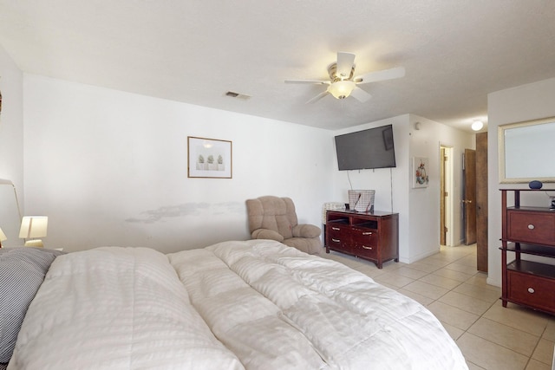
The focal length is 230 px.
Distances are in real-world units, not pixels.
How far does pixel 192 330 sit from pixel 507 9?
97.1 inches

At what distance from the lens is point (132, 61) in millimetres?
2076

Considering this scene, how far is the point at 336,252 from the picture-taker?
4.34 metres

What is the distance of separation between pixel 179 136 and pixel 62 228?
1.60m

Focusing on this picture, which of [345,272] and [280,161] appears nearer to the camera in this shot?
[345,272]

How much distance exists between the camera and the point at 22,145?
7.33 feet

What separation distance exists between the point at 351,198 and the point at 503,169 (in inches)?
80.0

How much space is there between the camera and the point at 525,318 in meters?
2.17

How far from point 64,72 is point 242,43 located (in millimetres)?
1862

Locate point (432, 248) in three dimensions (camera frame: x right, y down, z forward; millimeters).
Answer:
(2788, 1140, 4152)

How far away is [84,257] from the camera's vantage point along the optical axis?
45.0 inches

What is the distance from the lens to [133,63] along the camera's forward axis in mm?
2104

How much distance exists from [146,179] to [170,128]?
725 millimetres

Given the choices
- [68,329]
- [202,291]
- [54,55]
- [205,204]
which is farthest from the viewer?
[205,204]

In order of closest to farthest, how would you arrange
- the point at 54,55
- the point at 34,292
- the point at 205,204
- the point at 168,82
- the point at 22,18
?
the point at 34,292
the point at 22,18
the point at 54,55
the point at 168,82
the point at 205,204

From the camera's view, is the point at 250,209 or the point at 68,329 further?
the point at 250,209

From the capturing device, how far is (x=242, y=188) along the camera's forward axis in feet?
11.9

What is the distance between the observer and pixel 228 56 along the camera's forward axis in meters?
2.00

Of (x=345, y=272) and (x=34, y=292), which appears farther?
(x=345, y=272)

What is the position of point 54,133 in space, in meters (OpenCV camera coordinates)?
(-2.31, -0.54, 2.39)

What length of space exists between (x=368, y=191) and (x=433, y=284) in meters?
1.65

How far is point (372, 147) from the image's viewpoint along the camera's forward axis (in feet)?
13.1

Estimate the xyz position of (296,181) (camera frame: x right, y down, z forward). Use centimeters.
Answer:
(35, -6, 428)
